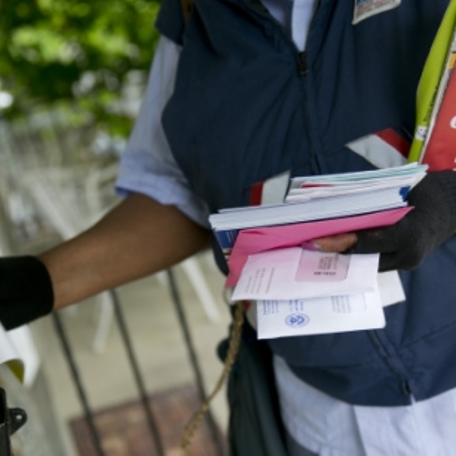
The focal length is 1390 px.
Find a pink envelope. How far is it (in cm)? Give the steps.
Position in the image: (300, 235)
Edges: (229, 256), (412, 207)
Span in the image = √((412 − 229)² + (256 − 207)²) = 189 px
True span ≈ 18.2 cm
Distance from the camera = focal length × true span ÷ span in the image = 1390 × 18.2 ÷ 189 = 133.9 cm
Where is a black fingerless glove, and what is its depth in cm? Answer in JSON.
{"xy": [421, 223], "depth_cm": 133.6}
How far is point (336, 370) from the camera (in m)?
1.525
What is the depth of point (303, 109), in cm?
147.5
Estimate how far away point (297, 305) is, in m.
1.333
